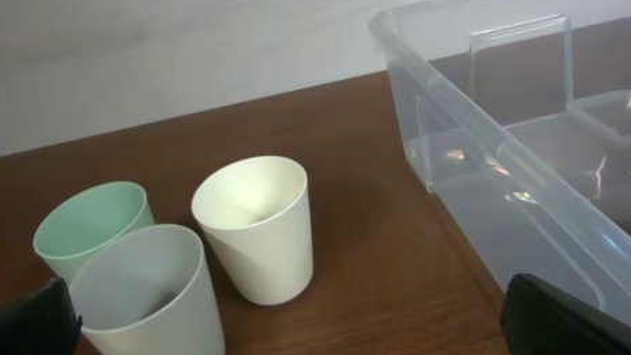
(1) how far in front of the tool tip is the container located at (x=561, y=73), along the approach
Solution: ~0.331 metres
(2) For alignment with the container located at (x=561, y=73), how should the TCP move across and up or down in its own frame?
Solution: right 0.249 metres, down 0.054 metres
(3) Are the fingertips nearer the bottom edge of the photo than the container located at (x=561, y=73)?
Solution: yes
